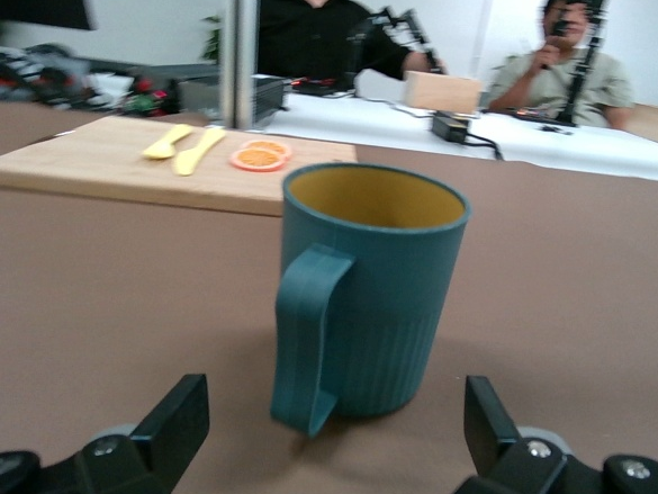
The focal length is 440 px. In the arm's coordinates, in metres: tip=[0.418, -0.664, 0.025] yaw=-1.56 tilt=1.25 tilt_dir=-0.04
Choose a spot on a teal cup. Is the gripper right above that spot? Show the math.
Teal cup: pixel (373, 231)
Going straight down, the gripper lands at: (328, 454)
Error right in the picture ≈ 0.005 m
Error up in the picture ≈ 0.016 m
Picture right, in the arm's axes = (cos(yaw), sin(yaw)) = (cos(-1.56), sin(-1.56)) = (0.011, -1.000)
Picture up, in the arm's axes = (-sin(yaw), cos(yaw)) = (1.000, 0.011)
Move = error right × picture right + error up × picture up = 0.005 × (0.011, -1.000) + 0.016 × (1.000, 0.011) = (0.016, -0.005) m
Goal = tip + move = (0.418, -0.664) + (0.016, -0.005) = (0.434, -0.669) m
Distance to move = √(0.016² + (-0.005)²) = 0.017 m
Lined up (within 0.02 m)? 0.017 < 0.02, so yes
